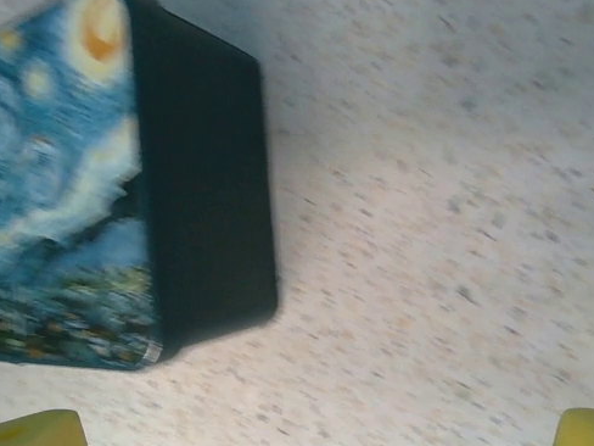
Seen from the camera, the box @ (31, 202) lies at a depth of 0.18 metres.
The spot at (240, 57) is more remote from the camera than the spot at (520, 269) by 0.04 metres.
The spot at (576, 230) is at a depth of 0.15 metres.
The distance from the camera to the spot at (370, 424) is 0.19 metres.
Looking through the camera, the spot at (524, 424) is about 0.16 metres away.
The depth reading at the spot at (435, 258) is 0.18 metres.
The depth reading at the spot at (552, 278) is 0.16 metres.
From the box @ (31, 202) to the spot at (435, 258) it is 0.15 metres.
